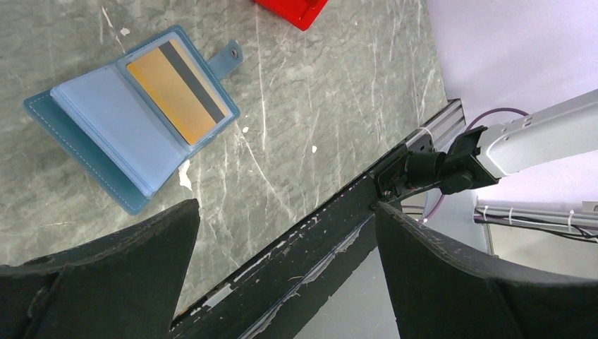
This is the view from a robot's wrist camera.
Question: Vertically in the frame, which direction is the card holder at (100, 113) from the red plastic bin at (302, 17): down or up?
A) up
B) down
Answer: B) down

Question: in the frame, does the card holder at (100, 113) sit left or right of the red plastic bin at (302, 17)?
A) left
B) right
Answer: A) left

Question: Moving 10cm along the pointing direction, do the gripper's fingertips overshoot the red plastic bin at (302, 17)?
A) Yes
B) No
Answer: B) No

Question: With respect to the camera, is the red plastic bin at (302, 17) moved farther or closer when it's brought to the card holder at (100, 113)?
A) farther
B) closer
Answer: B) closer

